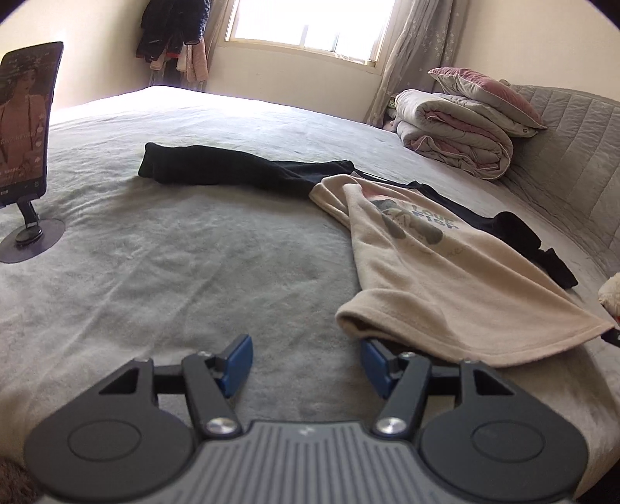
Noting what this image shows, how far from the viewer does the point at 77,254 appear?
184mm

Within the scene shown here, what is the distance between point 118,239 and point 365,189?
0.334 m

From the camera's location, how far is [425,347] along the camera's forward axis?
0.157 m

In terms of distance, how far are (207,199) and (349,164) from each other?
0.297m

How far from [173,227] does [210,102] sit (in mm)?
1137

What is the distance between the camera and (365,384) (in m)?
0.160

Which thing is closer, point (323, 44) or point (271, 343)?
point (271, 343)

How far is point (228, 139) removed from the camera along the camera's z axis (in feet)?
1.767

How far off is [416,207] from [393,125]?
173.5 centimetres

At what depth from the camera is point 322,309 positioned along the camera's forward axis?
20.4cm

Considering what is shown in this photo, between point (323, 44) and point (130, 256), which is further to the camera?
point (323, 44)

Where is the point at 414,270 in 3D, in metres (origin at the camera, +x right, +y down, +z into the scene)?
(0.100, -0.002, 0.254)

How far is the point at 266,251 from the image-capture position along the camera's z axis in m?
0.246

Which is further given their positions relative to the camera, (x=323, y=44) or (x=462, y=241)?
(x=323, y=44)

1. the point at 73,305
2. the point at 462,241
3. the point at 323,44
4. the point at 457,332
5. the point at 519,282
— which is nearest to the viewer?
the point at 73,305

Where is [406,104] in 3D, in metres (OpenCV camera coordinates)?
(0.475, -0.798, 1.146)

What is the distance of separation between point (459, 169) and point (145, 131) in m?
1.137

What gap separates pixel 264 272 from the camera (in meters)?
0.224

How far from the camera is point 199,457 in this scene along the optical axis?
1.96 inches

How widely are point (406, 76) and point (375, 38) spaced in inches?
20.48

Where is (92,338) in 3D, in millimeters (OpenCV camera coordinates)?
(-126, 38, 133)

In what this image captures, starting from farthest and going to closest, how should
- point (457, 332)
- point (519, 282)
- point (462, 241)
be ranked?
point (462, 241) → point (519, 282) → point (457, 332)

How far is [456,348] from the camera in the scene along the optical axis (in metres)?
0.165
